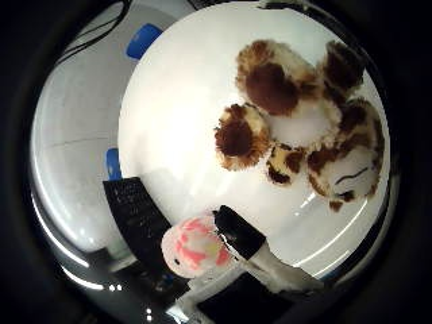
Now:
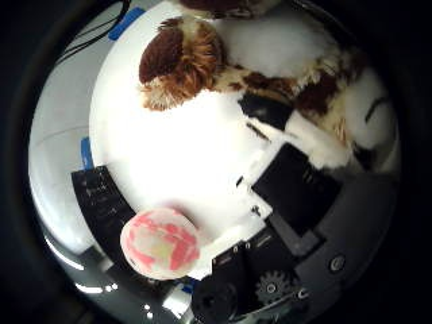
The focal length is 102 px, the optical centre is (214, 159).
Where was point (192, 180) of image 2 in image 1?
[235, 193]
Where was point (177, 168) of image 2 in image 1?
[222, 183]
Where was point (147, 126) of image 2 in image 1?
[196, 149]
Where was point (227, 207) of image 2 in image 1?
[261, 213]
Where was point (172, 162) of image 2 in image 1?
[218, 179]
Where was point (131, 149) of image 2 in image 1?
[175, 166]
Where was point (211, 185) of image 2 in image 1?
[250, 197]
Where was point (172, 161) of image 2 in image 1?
[218, 178]
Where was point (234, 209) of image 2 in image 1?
[266, 215]
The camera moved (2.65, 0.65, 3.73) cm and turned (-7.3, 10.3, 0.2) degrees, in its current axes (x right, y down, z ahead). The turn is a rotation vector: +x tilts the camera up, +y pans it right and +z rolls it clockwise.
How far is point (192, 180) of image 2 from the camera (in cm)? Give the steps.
In image 1: (235, 193)
Lens distortion: small
Corrected for the turn = (235, 193) rotated by (7.3, -10.3, -0.2) degrees = (216, 178)
Disparity in x = 216 − 192 = 24 px
Pixels from centre = 216 − 214 = 2 px
Depth = (focal length × move right − pixels from centre × move ahead) / disparity = (102 × 2.65 − 2 × 3.73) / 24 = (270.3 − 7.46) / 24 = 262.84 / 24 = 11.0 cm
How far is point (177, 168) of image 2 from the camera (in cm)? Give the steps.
In image 1: (222, 183)
Lens distortion: small
Corrected for the turn = (222, 183) rotated by (7.3, -10.3, -0.2) degrees = (204, 170)
Disparity in x = 204 − 177 = 27 px
Pixels from centre = 204 − 214 = -10 px
Depth = (focal length × move right − pixels from centre × move ahead) / disparity = (102 × 2.65 − (-10) × 3.73) / 27 = (270.3 − (-37.3)) / 27 = 307.6 / 27 = 11.4 cm
